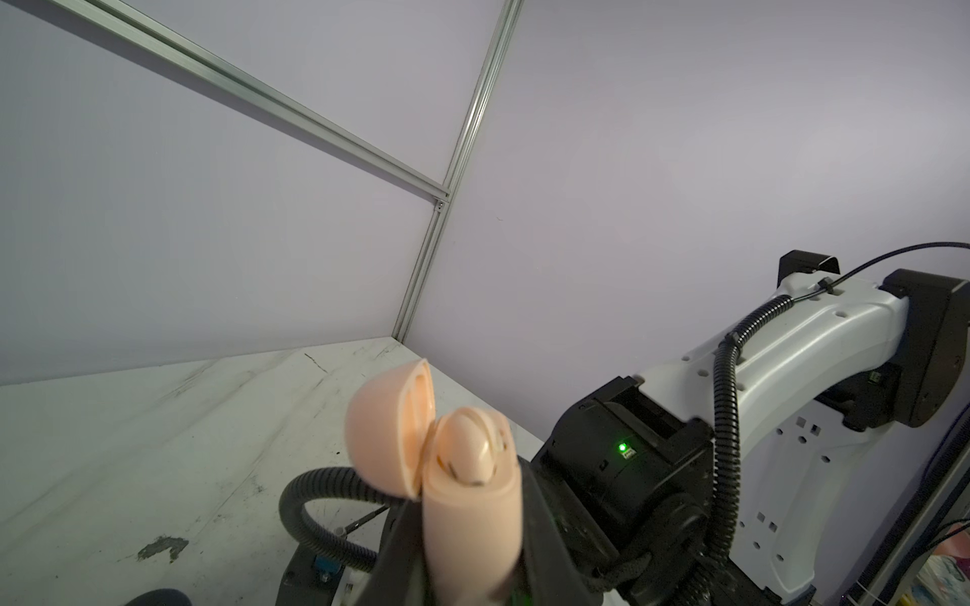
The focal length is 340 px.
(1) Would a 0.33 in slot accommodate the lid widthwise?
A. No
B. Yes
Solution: A. No
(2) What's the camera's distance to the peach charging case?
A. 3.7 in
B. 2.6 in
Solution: B. 2.6 in
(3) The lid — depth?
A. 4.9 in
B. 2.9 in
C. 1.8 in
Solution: B. 2.9 in
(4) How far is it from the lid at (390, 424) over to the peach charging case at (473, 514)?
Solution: 0.9 in
